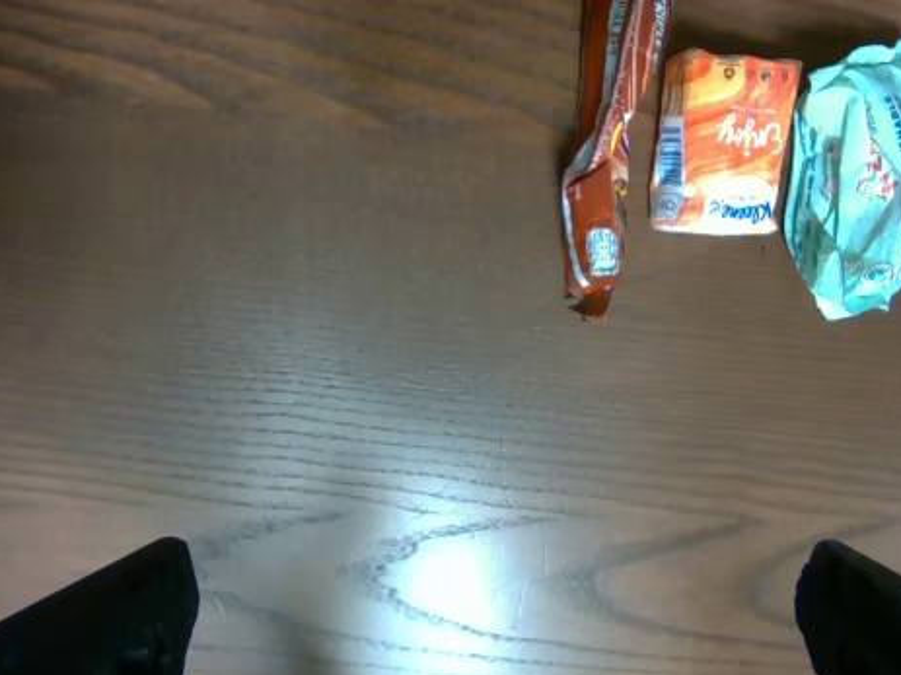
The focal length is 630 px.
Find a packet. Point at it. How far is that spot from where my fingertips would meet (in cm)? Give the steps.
Where the fingertips would meet: at (490, 575), depth ≈ 9.5 cm
Packet: at (864, 107), depth ≈ 25.5 cm
Ahead = object depth − fingertip depth = 25.5 − 9.5 = 16.0 cm
Right of the fingertips ≈ 15.1 cm
Down from the fingertips ≈ -13.3 cm
Straight-line distance = √(ahead² + right² + down²) = √(16.0² + 15.1² + (-13.3)²) = 25.7 cm
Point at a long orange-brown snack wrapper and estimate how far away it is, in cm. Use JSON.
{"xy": [621, 35], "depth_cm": 24.7}
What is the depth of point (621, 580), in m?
0.340
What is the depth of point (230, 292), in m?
0.279
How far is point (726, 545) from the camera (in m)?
0.344
